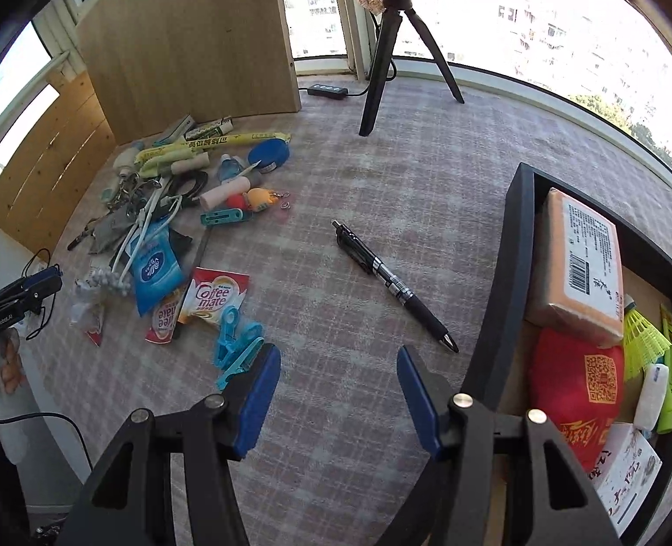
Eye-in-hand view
How much further from the lens than the spot at <433, 133> is the spot at <185, 87>? Give it in cm. Leave out the unit.
Answer:
4.6
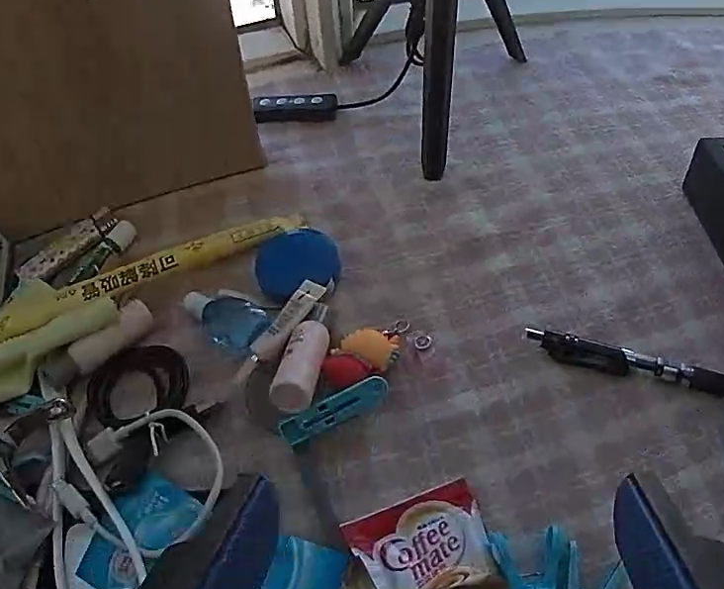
How much further from the lens than the spot at <717, 344> is the spot at <63, 279>? Give it in cm. Leave out the unit.
Answer:
6.2
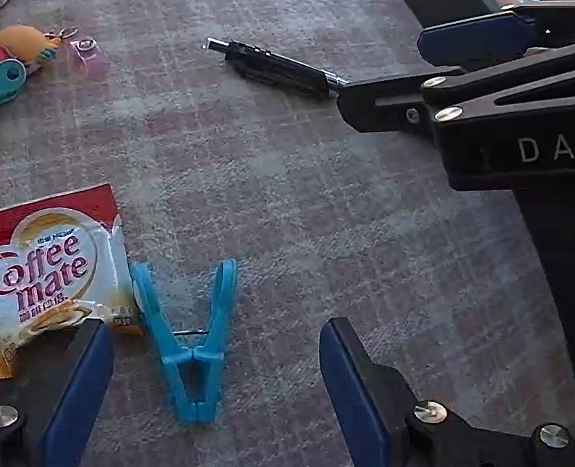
How much further from the lens than the spot at <56, 280> is the spot at <456, 379>? Give it in cm. Leave out the unit.
Answer:
3.4
